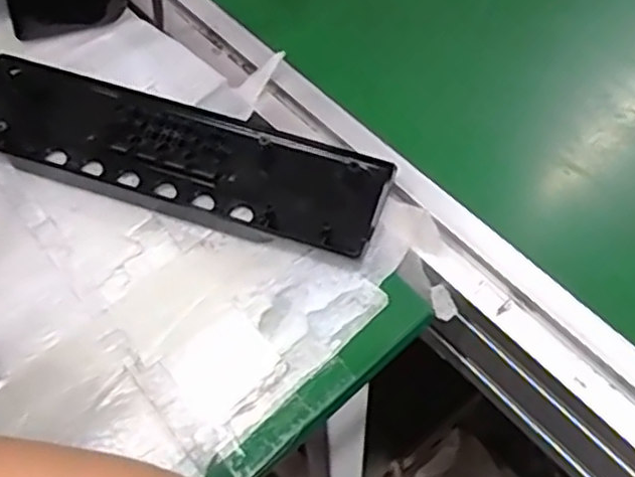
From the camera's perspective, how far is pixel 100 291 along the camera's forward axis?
35.8 cm

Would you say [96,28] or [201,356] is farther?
[96,28]

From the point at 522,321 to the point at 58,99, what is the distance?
0.940ft

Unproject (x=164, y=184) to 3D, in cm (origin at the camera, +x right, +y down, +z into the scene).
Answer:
(-8.0, -2.9, 38.4)

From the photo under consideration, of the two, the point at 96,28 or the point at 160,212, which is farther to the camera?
the point at 96,28

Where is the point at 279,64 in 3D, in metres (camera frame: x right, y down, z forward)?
(-0.023, -0.105, 0.427)

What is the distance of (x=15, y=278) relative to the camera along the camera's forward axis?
1.202 feet

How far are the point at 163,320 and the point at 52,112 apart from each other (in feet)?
0.488

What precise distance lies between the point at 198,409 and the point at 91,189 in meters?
0.134

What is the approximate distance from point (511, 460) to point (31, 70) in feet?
2.513

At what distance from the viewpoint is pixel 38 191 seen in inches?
15.35

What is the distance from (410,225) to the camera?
0.368 metres

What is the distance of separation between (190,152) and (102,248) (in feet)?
0.227

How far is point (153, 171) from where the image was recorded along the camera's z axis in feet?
1.279

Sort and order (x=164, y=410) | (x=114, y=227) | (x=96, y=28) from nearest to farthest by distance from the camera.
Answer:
1. (x=164, y=410)
2. (x=114, y=227)
3. (x=96, y=28)

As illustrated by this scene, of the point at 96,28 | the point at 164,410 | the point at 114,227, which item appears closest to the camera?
the point at 164,410

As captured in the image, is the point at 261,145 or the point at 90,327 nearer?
the point at 90,327

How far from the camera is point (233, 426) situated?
33.1 cm

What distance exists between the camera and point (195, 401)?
335mm

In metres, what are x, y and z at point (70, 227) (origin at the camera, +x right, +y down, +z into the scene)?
(-0.125, -0.006, 0.379)

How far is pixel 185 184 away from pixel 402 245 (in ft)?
0.392

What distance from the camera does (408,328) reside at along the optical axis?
350mm

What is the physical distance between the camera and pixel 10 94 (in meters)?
0.425
